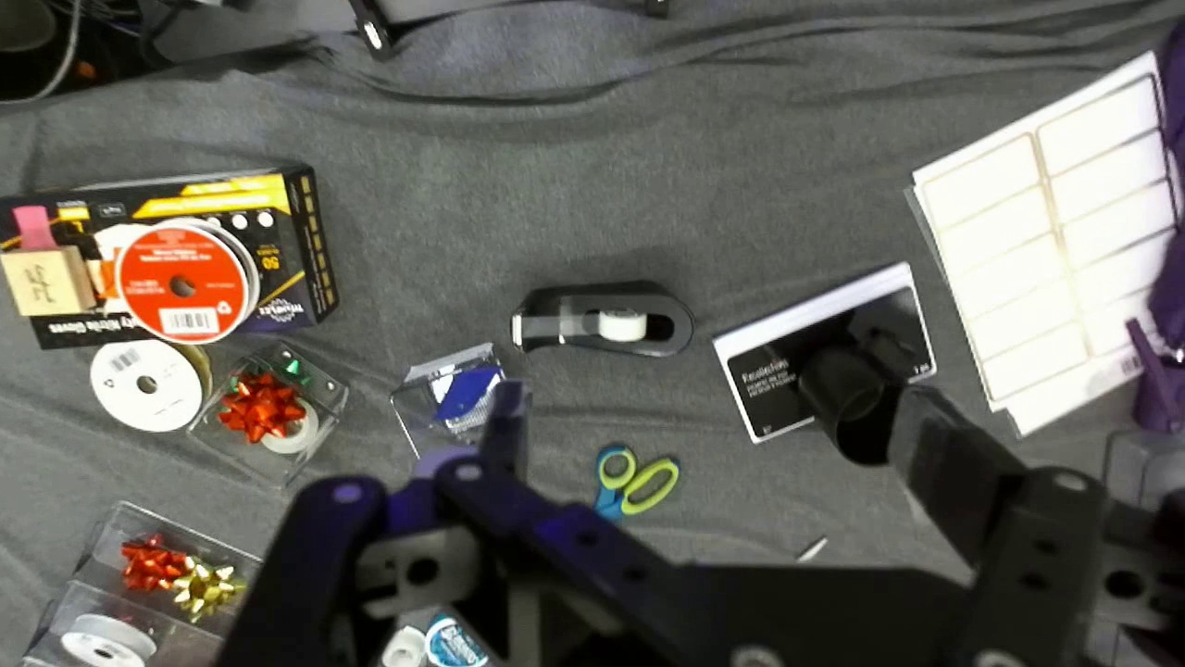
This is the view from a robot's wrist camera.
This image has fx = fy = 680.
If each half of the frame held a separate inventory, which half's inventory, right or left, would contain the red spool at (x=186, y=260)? left
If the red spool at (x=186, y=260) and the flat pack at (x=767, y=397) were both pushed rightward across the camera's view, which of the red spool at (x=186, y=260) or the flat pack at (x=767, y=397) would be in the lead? the flat pack
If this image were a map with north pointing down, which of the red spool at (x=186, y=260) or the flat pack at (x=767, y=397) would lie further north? the flat pack
